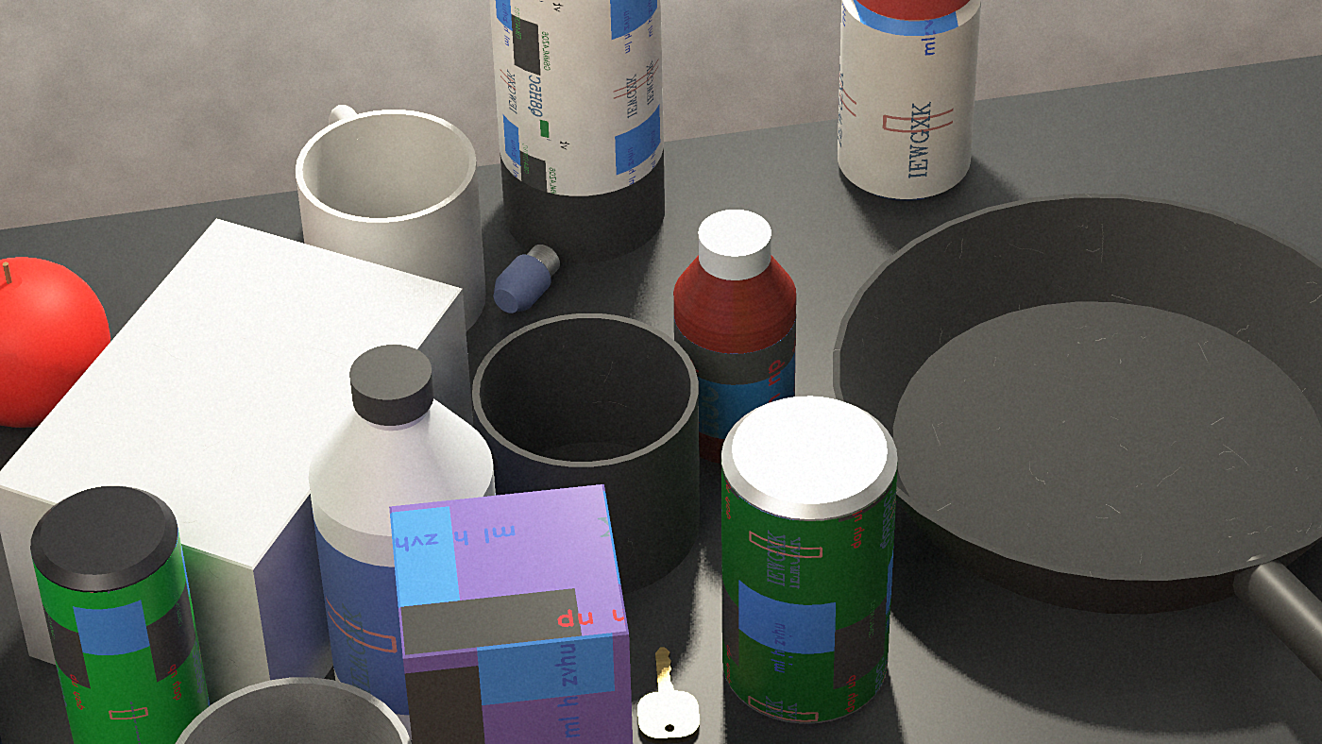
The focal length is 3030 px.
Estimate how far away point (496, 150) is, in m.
1.886
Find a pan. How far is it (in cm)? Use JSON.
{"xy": [1104, 403], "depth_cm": 132.0}
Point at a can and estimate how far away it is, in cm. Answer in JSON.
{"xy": [806, 558], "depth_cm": 112.5}
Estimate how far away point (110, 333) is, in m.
1.371
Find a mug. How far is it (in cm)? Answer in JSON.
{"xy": [600, 415], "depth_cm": 129.7}
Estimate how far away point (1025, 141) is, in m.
1.463
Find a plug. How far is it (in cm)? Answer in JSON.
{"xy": [526, 279], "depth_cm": 136.6}
